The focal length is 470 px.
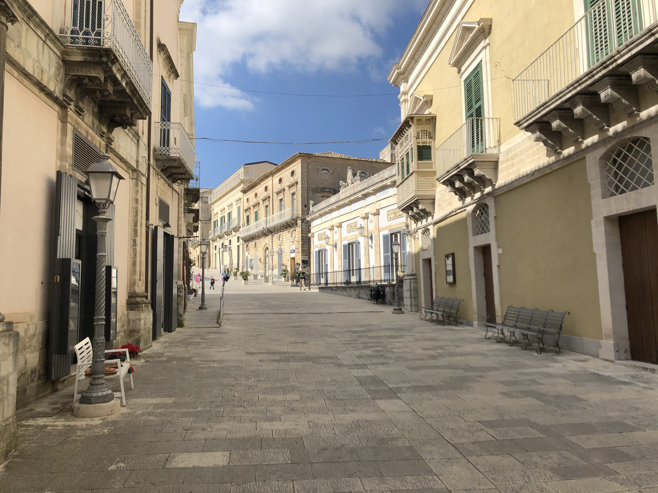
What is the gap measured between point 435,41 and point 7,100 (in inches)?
531

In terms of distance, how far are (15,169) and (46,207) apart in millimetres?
824

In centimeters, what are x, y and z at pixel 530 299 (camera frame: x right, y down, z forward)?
(432, 114, 1009)

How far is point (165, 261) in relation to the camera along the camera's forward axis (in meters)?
13.3

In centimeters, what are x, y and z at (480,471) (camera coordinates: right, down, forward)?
(115, 172, 359)

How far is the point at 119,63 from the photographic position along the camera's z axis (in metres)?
6.73

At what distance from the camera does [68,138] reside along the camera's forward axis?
658 cm

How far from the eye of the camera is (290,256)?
131 feet

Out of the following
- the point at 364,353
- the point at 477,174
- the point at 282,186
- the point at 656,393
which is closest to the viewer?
the point at 656,393

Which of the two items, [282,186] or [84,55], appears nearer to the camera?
[84,55]

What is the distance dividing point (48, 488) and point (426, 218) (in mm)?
15039

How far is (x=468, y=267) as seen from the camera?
44.1ft

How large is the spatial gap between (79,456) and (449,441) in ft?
10.4

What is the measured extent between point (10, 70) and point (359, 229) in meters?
22.8

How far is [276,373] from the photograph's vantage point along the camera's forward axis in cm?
732

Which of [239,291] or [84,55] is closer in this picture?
[84,55]

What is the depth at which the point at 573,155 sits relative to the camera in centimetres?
836

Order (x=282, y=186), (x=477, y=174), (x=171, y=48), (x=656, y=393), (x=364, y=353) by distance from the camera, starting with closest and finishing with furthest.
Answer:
(x=656, y=393) < (x=364, y=353) < (x=477, y=174) < (x=171, y=48) < (x=282, y=186)

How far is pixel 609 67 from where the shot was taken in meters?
6.55

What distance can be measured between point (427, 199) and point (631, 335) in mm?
9193

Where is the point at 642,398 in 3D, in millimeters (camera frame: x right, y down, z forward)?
(3658, 1775, 5504)

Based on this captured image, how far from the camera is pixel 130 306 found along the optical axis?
962 centimetres

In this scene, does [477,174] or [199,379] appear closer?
[199,379]
